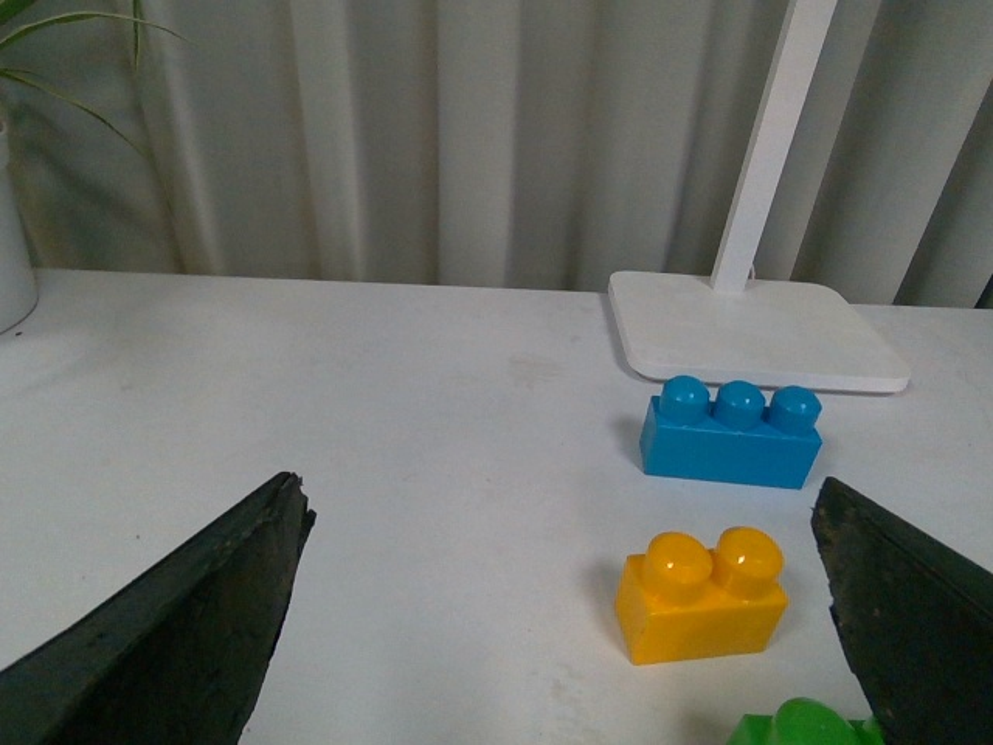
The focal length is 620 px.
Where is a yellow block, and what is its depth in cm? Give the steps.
Pixel: (702, 596)
Edge pixels: (614, 603), (781, 585)
Size in pixels = √((781 - 614)² + (603 - 585)²) = 168 px
Actual size ≈ 7.2 cm
Distance = focal length · actual size / size in pixels = 620 · 7.2 / 168 = 26.6 cm
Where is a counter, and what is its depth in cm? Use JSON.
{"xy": [390, 436], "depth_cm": 40.0}
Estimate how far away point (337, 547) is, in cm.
32.1
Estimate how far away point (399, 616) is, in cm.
28.7
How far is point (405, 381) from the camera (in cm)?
45.4
